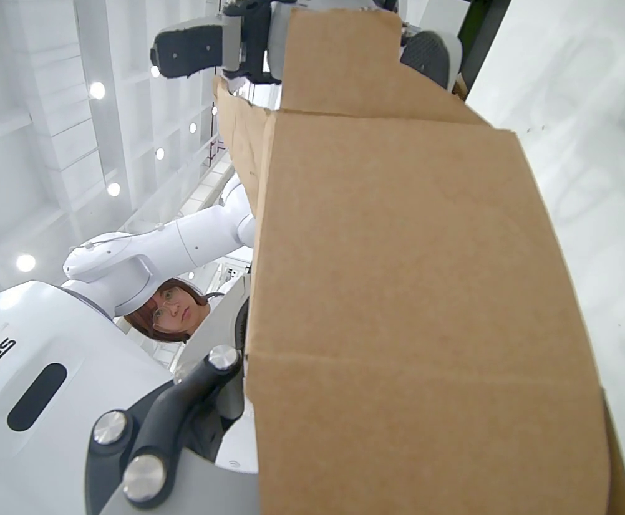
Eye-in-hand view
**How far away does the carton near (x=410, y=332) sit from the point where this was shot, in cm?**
approximately 5.9 cm

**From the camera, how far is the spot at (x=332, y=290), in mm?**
approximately 62 mm

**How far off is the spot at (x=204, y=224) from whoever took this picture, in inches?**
approximately 18.4 in

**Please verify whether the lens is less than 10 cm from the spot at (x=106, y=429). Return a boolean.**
true

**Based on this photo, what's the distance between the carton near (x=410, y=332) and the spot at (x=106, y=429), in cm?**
approximately 7.1 cm

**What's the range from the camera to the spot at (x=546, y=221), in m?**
approximately 0.074 m

